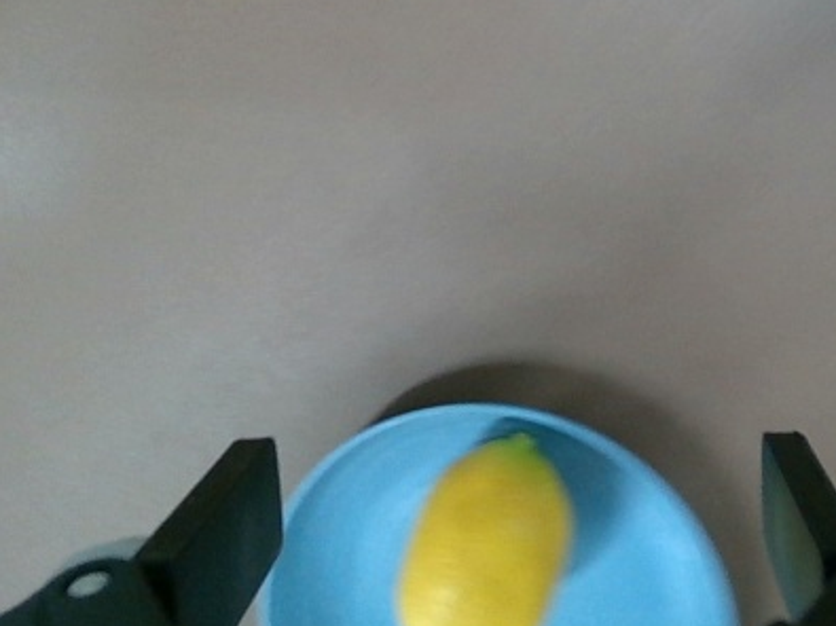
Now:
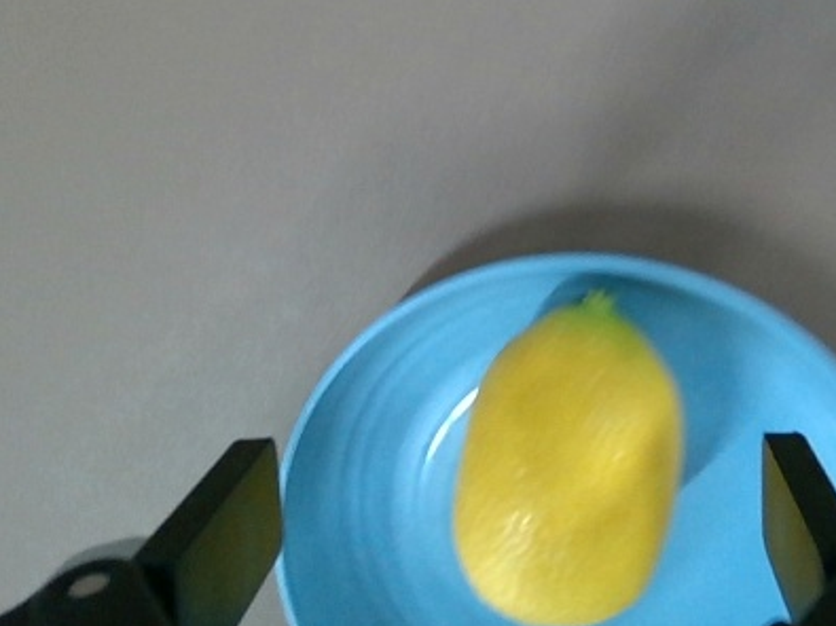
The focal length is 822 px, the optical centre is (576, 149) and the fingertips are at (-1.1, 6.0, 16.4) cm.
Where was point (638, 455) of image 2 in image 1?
[536, 558]
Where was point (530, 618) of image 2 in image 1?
out of view
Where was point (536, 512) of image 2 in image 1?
[457, 590]
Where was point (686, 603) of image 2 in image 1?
out of view
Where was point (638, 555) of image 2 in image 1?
out of view
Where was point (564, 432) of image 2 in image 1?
[487, 535]
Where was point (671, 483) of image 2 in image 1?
[556, 579]
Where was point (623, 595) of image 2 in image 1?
out of view
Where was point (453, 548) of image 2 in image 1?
[396, 605]
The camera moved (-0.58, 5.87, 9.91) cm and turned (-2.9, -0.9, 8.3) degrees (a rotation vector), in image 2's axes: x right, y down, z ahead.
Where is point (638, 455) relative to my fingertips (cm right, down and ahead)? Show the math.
Same point in image 1: (536, 558)
Lens distortion: too large to triangulate
Depth ≈ 21.5 cm
Right of the camera = (x − centre x) × depth / focal length = (638 − 576) × 21.5 / 822 = 1.6 cm
Down from the camera = (y − centre y) × depth / focal length = (455 − 149) × 21.5 / 822 = 8.0 cm
From the fingertips = (right, down, depth) − fingertips = (1.6, 8.0, 21.5) − (-1.1, 6.0, 16.4) = (2.7, 2.0, 5.1) cm
Between the fingers? no
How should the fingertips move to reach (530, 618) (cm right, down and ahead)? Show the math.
Same point in image 1: out of view, so can't triangulate
Depth ≈ 21.7 cm
Right of the camera = (x − centre x) × depth / focal length = (530 − 576) × 21.7 / 822 = -1.2 cm
Down from the camera = (y − centre y) × depth / focal length = (618 − 149) × 21.7 / 822 = 12.4 cm
From the fingertips = (right, down, depth) − fingertips = (-1.2, 12.4, 21.7) − (-1.1, 6.0, 16.4) = (-0.1, 6.4, 5.3) cm
Between the fingers? no
